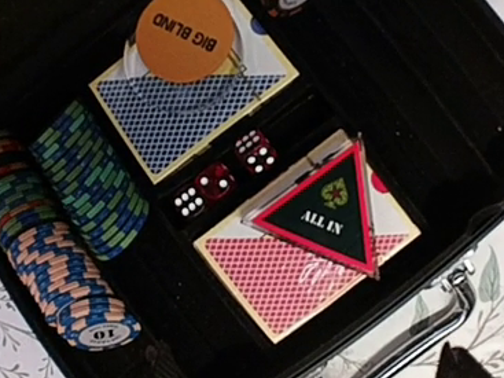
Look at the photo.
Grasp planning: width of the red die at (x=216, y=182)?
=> 1.8 centimeters
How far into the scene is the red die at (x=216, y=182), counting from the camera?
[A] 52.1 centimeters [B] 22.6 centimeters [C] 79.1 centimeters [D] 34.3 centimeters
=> [B]
